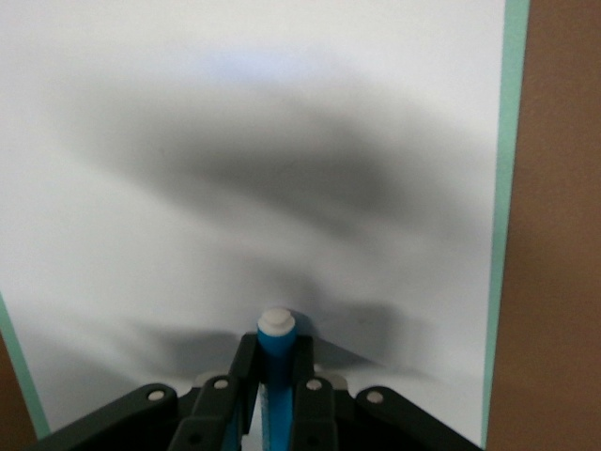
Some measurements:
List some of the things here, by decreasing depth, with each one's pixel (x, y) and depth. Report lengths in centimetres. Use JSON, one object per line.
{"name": "green tape", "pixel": [32, 400], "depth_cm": 17.8}
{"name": "white paper sheet", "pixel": [173, 175], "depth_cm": 14.1}
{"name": "green tape", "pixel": [516, 15], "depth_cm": 12.0}

